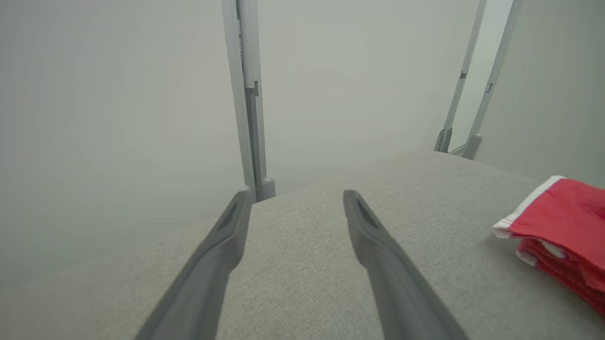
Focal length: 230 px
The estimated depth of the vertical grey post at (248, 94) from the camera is 56 cm.
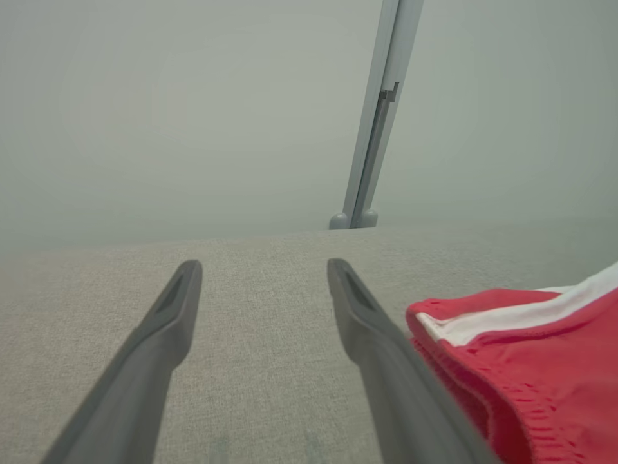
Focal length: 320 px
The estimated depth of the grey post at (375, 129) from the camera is 66 cm.
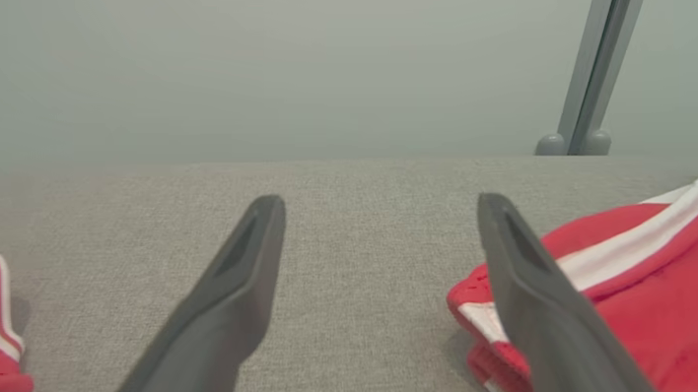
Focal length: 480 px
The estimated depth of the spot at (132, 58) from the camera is 60 cm.
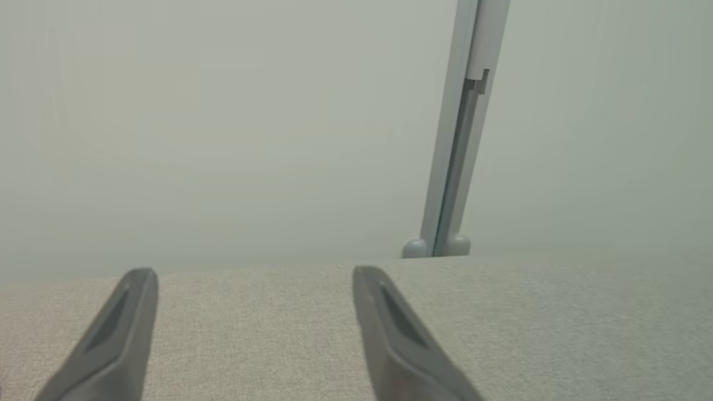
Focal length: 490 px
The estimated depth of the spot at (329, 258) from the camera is 81 cm.
